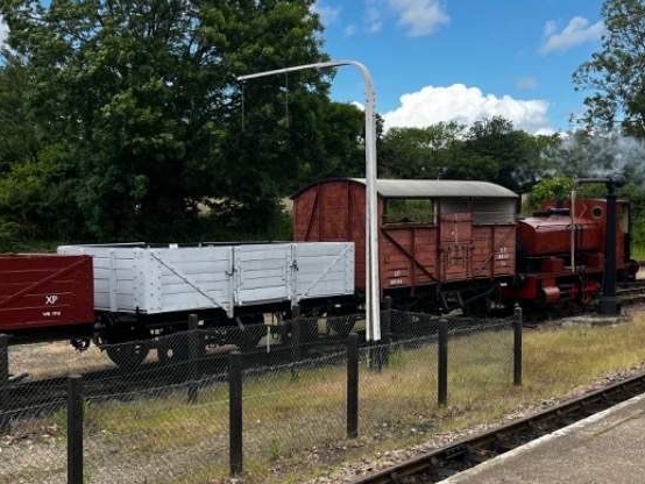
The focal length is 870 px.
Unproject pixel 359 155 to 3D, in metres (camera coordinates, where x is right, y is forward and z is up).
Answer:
(2.45, 59.87, 5.88)

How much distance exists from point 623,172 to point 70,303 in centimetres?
3457

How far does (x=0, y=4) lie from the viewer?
31.3m

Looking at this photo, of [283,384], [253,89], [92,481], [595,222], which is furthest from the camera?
[253,89]

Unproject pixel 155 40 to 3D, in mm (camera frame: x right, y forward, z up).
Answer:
(-5917, 30808, 7122)

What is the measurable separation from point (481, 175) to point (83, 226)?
40.6m

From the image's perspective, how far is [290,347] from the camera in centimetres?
1296

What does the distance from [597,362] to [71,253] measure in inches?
375

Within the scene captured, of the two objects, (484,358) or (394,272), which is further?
(394,272)

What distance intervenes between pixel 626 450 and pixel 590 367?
583cm

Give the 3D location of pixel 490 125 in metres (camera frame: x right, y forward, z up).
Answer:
(13.89, 73.66, 9.67)

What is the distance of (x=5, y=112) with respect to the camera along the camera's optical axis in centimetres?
3919

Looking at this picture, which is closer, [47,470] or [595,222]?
[47,470]

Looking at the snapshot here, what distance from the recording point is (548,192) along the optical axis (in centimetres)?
4926

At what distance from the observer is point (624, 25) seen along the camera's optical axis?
2200 inches

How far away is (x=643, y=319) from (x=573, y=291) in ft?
7.09

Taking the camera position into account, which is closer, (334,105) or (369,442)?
(369,442)

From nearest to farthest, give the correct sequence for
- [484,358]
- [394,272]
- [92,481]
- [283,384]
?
[92,481]
[283,384]
[484,358]
[394,272]

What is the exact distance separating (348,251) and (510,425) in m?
7.27

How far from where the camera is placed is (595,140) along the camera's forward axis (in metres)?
43.8

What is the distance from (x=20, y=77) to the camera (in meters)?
42.6

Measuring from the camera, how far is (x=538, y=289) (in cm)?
2230

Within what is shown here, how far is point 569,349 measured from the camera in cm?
1709
